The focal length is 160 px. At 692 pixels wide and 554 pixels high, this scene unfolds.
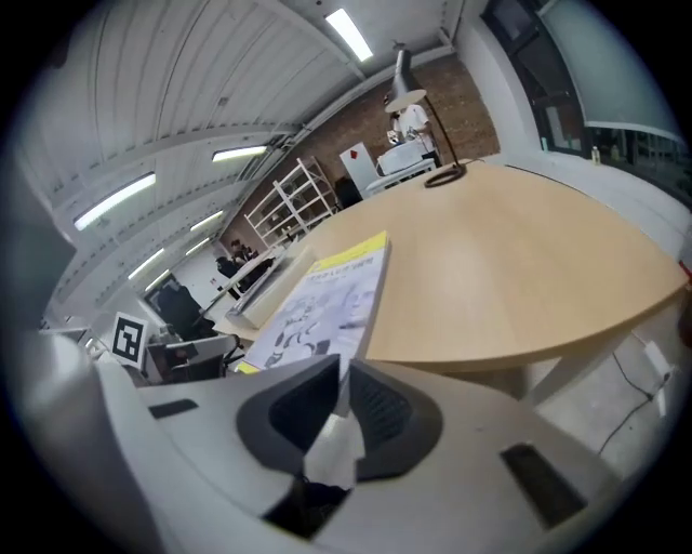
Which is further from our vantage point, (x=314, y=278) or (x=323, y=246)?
(x=323, y=246)

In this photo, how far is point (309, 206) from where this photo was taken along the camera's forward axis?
442.9 cm

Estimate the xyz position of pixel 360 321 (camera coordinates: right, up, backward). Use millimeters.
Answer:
(16, -47, -161)

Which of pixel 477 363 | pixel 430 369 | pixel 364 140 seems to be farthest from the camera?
pixel 364 140

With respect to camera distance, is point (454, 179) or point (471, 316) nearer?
point (471, 316)

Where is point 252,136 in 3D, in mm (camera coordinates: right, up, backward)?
(-1906, 2876, -2489)

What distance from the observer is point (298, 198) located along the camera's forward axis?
169.68 inches

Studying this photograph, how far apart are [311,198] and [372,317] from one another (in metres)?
4.76

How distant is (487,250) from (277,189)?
15.596 feet

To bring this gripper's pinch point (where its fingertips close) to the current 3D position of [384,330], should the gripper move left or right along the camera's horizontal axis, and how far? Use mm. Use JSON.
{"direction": "right", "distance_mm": 47}

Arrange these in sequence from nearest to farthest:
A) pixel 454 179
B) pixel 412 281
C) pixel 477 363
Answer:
pixel 477 363, pixel 412 281, pixel 454 179

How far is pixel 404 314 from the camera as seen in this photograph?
0.16 meters

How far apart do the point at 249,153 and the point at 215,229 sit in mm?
4859

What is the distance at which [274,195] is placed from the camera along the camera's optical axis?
13.892ft

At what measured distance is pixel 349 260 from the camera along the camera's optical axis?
0.30 m

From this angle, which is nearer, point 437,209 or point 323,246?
point 437,209

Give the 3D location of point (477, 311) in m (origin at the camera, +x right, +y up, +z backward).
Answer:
(0.113, -0.030, -0.115)

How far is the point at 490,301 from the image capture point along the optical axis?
11.2 centimetres

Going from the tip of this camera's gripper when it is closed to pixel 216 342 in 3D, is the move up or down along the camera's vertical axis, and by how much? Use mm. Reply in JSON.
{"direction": "down", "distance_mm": 40}

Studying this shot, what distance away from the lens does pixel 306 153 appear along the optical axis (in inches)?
139.61

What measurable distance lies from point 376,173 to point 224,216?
6.27m

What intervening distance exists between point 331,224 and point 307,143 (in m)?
4.02

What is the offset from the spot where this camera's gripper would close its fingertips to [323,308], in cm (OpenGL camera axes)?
(-2.1, 0.9, -10.6)

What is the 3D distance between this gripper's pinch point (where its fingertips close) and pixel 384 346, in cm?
5.7

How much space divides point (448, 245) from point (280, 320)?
27.8 centimetres

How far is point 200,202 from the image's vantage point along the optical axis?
11.234ft

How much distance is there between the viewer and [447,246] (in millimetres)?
203
